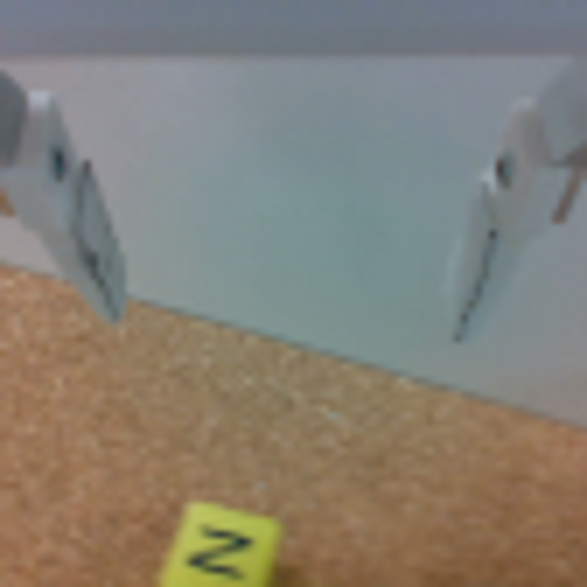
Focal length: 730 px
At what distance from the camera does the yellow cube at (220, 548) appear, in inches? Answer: 10.7 inches
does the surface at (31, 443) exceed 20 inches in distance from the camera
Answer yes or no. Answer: no
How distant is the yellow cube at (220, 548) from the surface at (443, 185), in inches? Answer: 12.8 inches
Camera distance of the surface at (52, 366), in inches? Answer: 14.4 inches
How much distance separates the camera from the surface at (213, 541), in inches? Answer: 10.7 inches
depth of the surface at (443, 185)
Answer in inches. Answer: 20.3 inches
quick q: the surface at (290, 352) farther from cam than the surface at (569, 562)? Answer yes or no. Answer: yes
